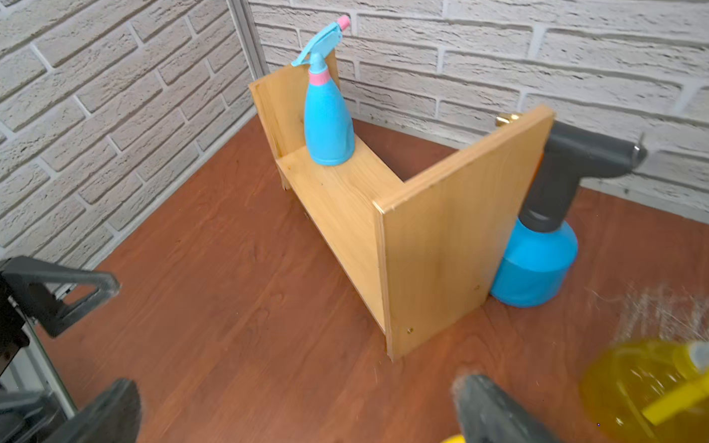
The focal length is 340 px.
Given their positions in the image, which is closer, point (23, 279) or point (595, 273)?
point (23, 279)

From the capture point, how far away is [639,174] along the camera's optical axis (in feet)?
1.91

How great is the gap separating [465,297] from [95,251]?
2.399 ft

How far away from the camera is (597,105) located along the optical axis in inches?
21.31

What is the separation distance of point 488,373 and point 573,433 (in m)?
0.09

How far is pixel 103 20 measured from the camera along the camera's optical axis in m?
0.52

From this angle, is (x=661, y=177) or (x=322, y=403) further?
(x=661, y=177)

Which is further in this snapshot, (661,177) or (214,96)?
(214,96)

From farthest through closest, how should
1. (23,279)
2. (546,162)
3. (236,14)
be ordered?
(236,14), (546,162), (23,279)

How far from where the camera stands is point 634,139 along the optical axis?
550 millimetres

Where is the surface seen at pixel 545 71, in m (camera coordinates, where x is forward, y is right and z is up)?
(0.542, 0.276, 0.209)

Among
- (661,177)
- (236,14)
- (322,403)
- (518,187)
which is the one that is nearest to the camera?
(518,187)

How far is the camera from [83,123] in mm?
552

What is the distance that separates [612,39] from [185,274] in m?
0.71

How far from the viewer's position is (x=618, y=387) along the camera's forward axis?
0.37 m

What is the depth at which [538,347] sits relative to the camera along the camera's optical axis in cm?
46.8

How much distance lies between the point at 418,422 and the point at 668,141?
48.9 centimetres

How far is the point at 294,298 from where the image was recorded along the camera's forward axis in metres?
0.53

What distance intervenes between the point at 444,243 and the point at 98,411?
274 millimetres

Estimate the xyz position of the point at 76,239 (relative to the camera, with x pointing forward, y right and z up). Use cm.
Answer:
(61.9, -57.5, -3.6)

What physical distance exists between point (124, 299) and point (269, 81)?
442 millimetres

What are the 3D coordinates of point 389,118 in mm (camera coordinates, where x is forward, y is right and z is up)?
(767, 71, 216)

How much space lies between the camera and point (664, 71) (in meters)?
0.48
